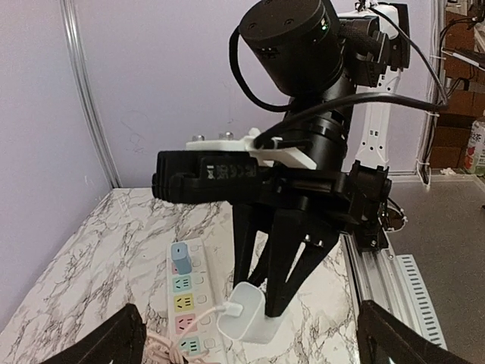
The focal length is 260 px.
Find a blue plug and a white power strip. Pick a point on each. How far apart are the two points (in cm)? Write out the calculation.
Blue plug: at (180, 257), depth: about 42.0 cm
White power strip: at (189, 291), depth: about 40.4 cm
Difference in the image plane: about 5.9 cm
Depth difference = 42.0 - 40.4 = 1.6 cm
Straight-line distance = sqrt(difference in the image plane^2 + depth difference^2) = sqrt(5.9^2 + 1.6^2) = 6.1 cm
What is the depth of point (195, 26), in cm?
55.8
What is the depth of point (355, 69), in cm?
19.5
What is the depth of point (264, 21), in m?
0.140
